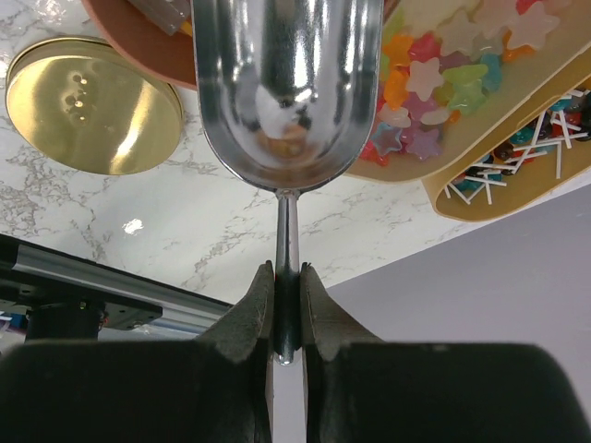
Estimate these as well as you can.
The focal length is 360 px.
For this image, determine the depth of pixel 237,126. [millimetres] 120 millimetres.
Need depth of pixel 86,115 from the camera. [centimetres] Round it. 18 centimetres.
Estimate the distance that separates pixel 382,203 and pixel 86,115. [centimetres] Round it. 24 centimetres.
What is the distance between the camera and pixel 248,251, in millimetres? 365 millimetres.
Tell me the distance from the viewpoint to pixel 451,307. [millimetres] 457 millimetres.
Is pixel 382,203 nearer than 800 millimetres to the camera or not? Yes.
